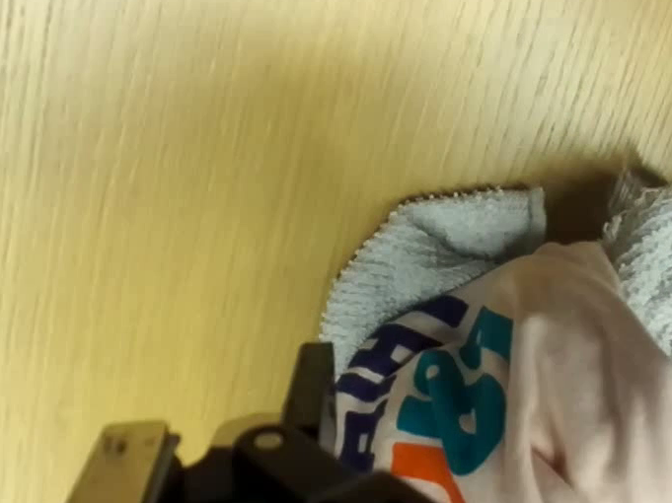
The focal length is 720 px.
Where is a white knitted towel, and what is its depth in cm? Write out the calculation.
Pixel: (447, 236)
Edges: (322, 319), (527, 189)
Span in the image = sqrt((527 - 322)^2 + (319 - 189)^2) = 243 px
Real span ≈ 9.6 cm
Distance from the camera = focal length * real span / span in the image = 720 * 9.6 / 243 = 28.4 cm
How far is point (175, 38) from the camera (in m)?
0.254
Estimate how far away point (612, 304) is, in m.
0.231
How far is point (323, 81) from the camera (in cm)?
26.7
